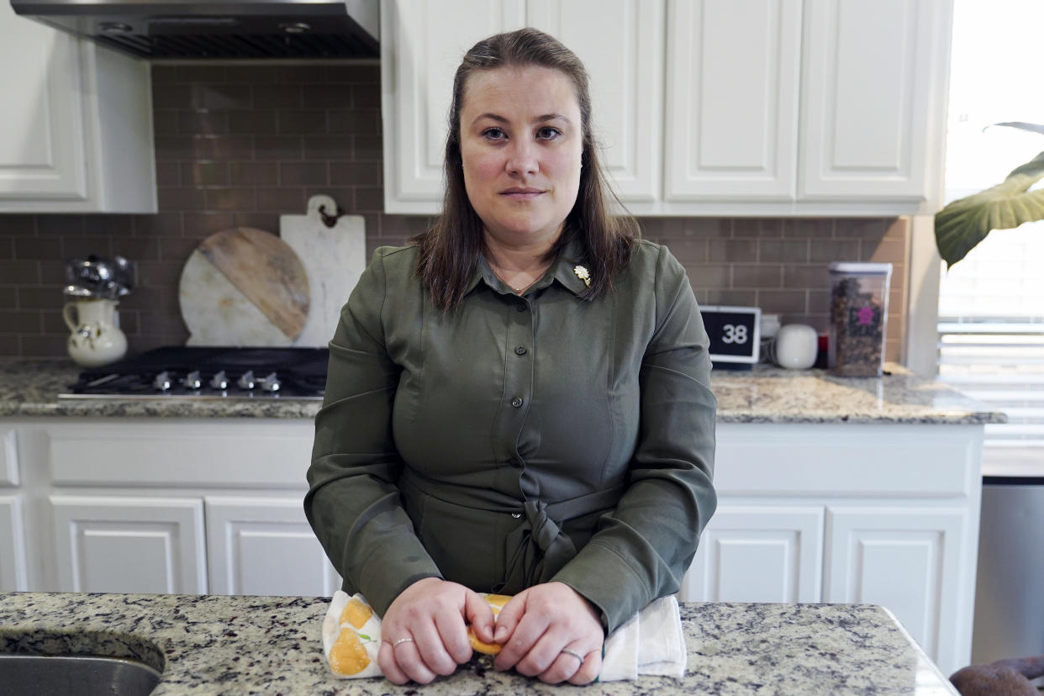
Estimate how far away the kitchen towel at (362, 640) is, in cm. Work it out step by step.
Opposite edges: (322, 635), (684, 637)
True size: about 36.4 cm
Size in the image = sqrt((684 - 322)^2 + (637 - 635)^2) = 362 px
Focal length: about 880 px
Depth = focal length * true size / size in the image = 880 * 36.4 / 362 = 88.5 cm
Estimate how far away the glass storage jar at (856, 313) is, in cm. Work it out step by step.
Opposite edges: (861, 262), (858, 377)
True size: about 32.4 cm
Size in the image = sqrt((861 - 858)^2 + (377 - 262)^2) = 115 px
Depth = focal length * true size / size in the image = 880 * 32.4 / 115 = 247.9 cm
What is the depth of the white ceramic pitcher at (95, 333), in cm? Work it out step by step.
Opposite edges: (95, 299), (95, 366)
True size: about 20.2 cm
Size in the image = 366 - 299 = 67 px
Depth = focal length * true size / size in the image = 880 * 20.2 / 67 = 265.3 cm
